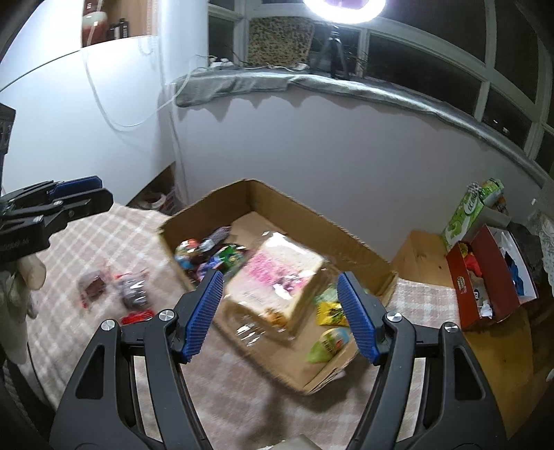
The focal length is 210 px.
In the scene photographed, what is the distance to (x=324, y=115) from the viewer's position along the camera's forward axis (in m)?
0.533

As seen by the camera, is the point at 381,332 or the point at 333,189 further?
the point at 333,189

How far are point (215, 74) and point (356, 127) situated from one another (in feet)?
1.581

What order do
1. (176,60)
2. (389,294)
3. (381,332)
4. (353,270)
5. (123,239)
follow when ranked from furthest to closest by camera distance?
(176,60), (123,239), (353,270), (389,294), (381,332)

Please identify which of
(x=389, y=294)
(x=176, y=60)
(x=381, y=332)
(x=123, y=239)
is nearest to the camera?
(x=381, y=332)

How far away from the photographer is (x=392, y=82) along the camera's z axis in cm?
93.2

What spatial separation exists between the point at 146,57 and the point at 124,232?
22.47 inches

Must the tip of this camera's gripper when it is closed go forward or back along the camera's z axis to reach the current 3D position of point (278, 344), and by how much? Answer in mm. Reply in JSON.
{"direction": "forward", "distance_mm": 69}

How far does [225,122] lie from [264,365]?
661 mm

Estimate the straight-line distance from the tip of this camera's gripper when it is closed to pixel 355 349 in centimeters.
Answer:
10.3

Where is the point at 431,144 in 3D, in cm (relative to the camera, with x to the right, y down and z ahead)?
(45.0, -21.8, 47.9)

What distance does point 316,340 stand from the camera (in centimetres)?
20.2

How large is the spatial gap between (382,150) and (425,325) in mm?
492

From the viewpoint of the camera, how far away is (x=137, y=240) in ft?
0.989

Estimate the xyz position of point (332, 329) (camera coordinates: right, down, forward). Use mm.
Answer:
(56, 114, 194)

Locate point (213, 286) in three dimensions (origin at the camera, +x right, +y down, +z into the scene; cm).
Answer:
(-3.2, 3.4, 10.0)

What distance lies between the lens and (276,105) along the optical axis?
549 millimetres

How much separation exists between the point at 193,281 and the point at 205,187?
0.650m

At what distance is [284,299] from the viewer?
0.207m

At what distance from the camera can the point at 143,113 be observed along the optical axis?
527 mm

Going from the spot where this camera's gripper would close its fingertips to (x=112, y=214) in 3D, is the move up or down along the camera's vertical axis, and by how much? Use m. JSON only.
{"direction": "up", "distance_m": 0.046}

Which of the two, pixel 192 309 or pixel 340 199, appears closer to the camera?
pixel 192 309

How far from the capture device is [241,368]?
0.598ft

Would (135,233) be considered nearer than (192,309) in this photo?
No

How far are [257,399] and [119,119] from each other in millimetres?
707

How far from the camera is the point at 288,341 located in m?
0.201

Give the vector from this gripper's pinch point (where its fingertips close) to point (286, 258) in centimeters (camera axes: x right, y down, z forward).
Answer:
(0.8, 0.9, 11.4)
